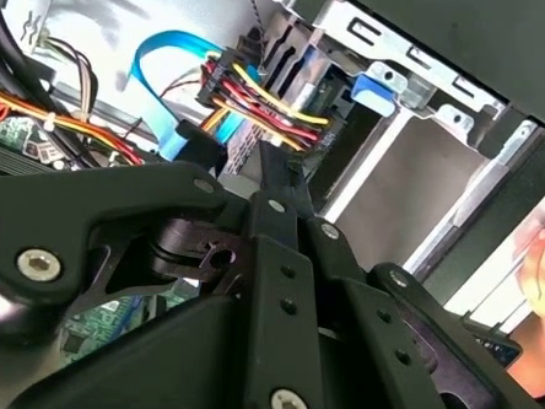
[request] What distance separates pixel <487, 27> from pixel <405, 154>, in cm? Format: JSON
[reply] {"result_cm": 13.3}
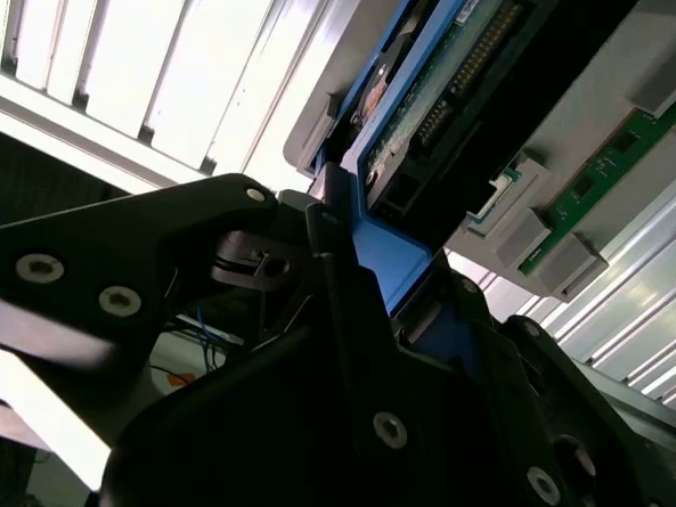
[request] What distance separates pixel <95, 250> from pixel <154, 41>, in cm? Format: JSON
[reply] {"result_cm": 20.3}
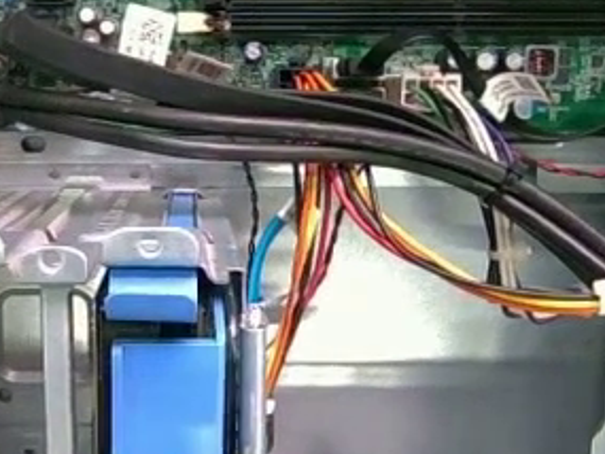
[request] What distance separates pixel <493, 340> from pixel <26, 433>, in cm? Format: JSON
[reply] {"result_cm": 18.2}
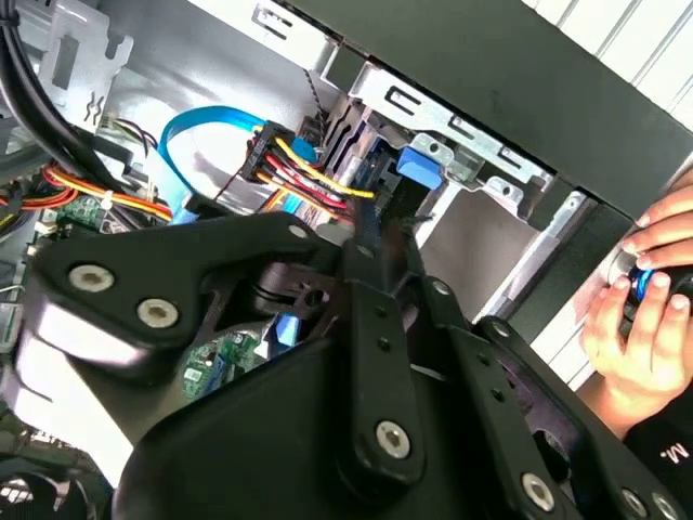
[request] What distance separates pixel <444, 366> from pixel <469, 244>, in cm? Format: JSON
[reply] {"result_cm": 17.2}
